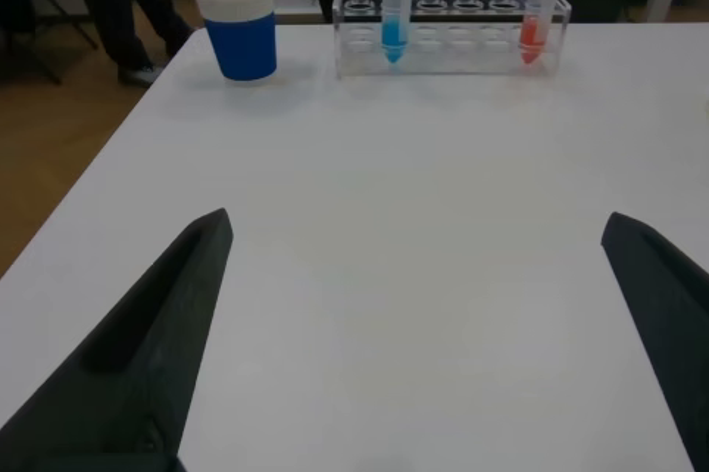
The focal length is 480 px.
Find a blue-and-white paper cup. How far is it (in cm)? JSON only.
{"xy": [236, 3], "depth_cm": 43.4}
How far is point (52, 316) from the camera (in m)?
0.281
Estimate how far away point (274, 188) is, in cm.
37.0
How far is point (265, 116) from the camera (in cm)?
45.2
